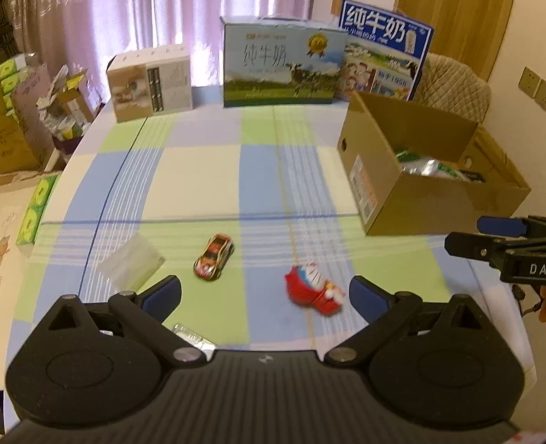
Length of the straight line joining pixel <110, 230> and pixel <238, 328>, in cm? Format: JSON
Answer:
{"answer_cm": 23.1}
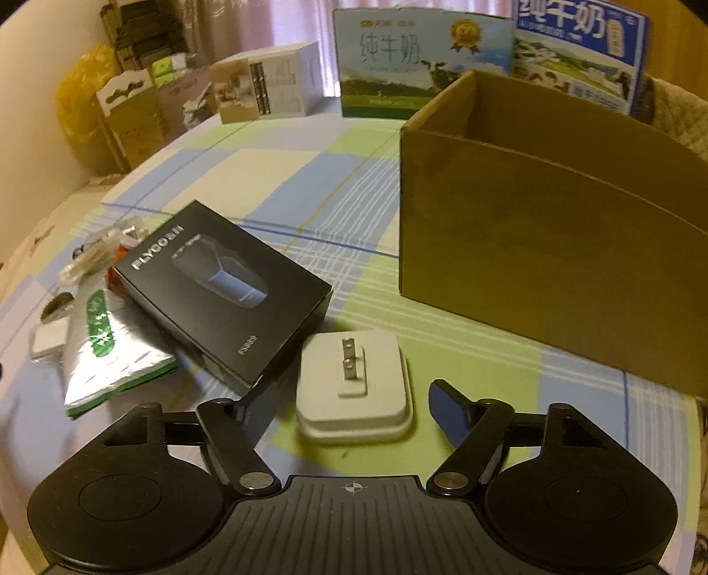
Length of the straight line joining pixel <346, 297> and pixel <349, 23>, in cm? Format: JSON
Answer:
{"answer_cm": 43.8}
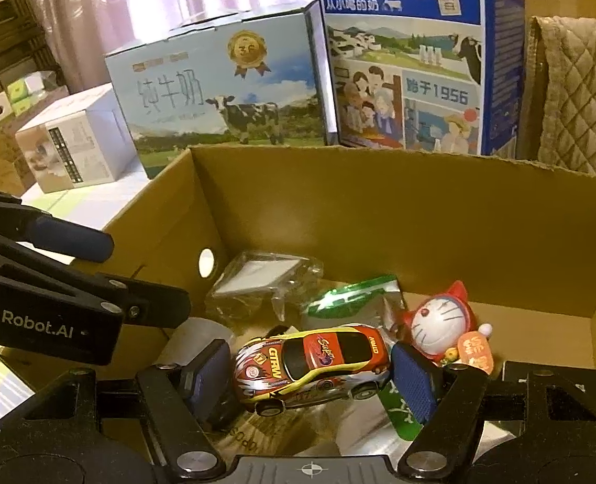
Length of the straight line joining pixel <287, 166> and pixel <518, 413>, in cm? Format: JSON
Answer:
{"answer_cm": 22.5}
